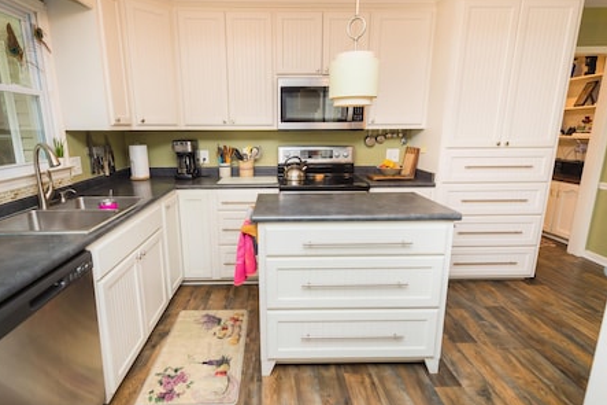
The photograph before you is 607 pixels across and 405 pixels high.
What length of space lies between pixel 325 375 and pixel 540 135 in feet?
8.82

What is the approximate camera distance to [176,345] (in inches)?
80.3

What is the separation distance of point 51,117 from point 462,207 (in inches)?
132

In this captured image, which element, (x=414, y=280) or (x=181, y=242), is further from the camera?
(x=181, y=242)

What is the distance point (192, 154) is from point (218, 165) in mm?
283

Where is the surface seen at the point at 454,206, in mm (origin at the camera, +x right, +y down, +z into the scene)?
(1332, 41, 3005)

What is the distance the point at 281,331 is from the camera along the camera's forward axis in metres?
1.78

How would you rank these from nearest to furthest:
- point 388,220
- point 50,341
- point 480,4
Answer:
point 50,341, point 388,220, point 480,4

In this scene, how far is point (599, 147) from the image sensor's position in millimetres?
3579

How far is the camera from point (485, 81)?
2.82 m

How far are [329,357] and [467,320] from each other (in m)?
1.25

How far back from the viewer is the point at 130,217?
1.76m

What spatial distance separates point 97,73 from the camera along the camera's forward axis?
83.9 inches

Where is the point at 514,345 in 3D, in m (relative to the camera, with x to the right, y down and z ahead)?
(1.37, 0.94, 2.22)

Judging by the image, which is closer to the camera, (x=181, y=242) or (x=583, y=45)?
(x=181, y=242)

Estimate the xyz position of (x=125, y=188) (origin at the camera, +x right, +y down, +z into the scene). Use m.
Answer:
(-1.44, -0.11, 2.44)

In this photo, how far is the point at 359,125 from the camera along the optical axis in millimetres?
2983

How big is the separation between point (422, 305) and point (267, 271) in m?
0.88

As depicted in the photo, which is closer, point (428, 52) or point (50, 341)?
point (50, 341)

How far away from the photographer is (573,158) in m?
4.42

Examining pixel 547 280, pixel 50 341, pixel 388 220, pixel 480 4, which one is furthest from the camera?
pixel 547 280

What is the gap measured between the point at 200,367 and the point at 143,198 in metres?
1.14

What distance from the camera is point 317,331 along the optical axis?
1.80 metres
